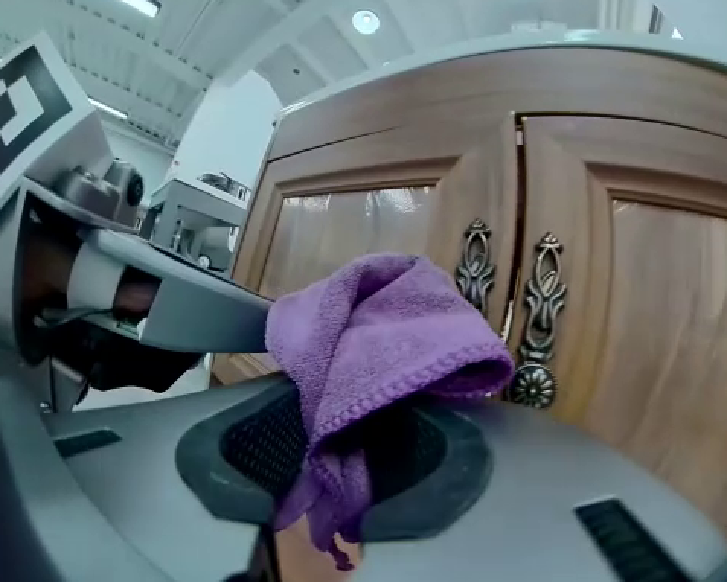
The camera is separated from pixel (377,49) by 3.550 metres.
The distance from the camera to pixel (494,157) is 0.118 metres.
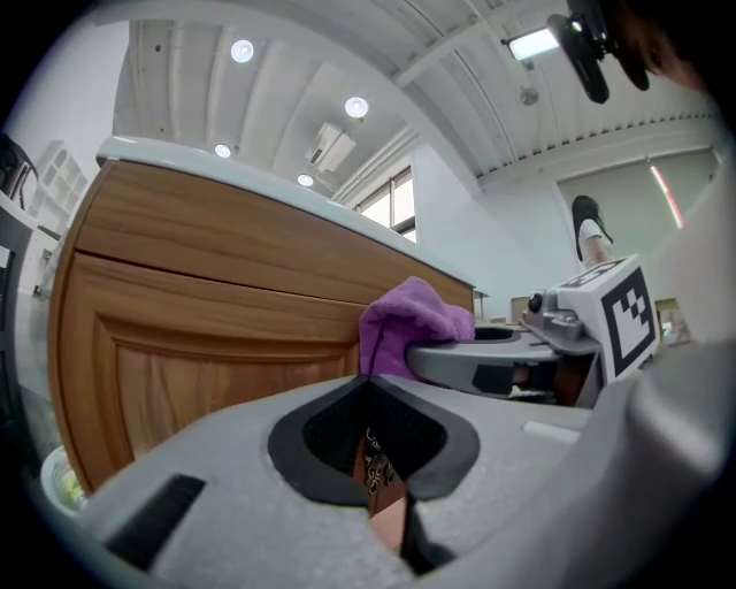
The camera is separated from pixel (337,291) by 0.150 metres.
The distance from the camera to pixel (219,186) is 0.094 metres.
